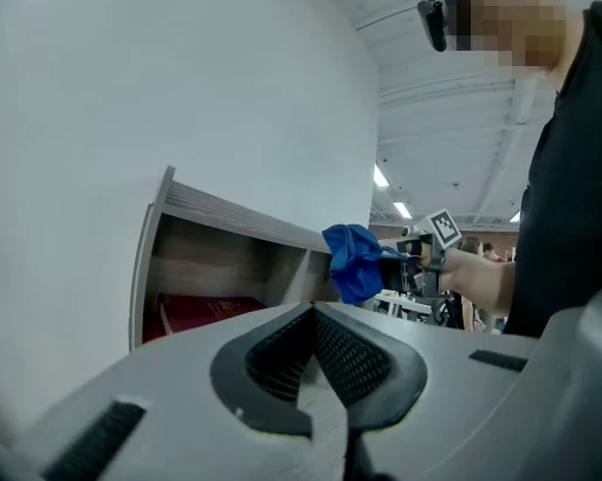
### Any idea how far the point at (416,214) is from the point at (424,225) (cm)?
roughly 508.1 cm

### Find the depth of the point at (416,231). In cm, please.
roughly 29.2 cm

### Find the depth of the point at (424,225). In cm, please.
roughly 27.6 cm

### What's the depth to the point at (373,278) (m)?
roughly 0.281 m

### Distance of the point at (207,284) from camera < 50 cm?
yes

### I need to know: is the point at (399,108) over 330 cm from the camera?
no

